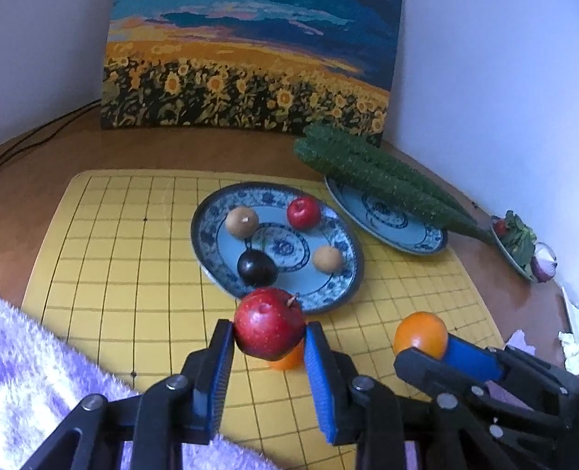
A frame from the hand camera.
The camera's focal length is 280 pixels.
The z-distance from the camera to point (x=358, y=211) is 31.5 centimeters.
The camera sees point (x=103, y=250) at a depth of 18.5 centimeters.
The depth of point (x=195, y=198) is 25.8 centimeters.
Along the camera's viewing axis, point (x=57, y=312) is 13.7 centimeters out.
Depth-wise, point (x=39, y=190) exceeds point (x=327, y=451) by 7.4 centimeters.
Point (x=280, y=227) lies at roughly 25.8 centimeters from the camera.
